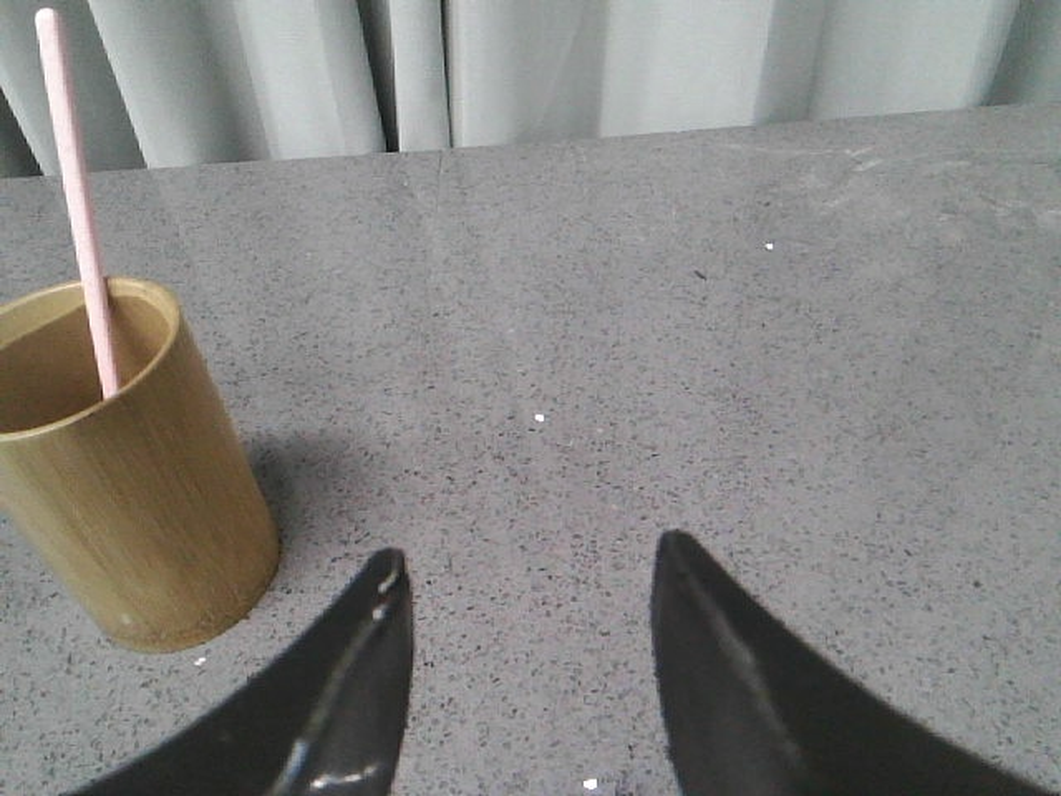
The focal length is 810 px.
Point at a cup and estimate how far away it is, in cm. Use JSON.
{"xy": [130, 488], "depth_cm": 26.7}
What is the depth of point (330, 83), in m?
0.598
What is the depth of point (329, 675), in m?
0.079
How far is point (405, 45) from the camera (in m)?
0.585
